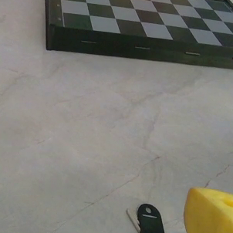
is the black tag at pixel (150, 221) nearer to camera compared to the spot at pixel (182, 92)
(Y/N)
Y
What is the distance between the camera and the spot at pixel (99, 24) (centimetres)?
42.2
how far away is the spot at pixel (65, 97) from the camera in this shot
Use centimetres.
36.2
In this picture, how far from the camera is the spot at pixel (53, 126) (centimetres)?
32.6
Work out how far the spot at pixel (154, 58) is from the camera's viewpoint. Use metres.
0.464
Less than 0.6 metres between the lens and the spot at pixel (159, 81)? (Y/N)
Y
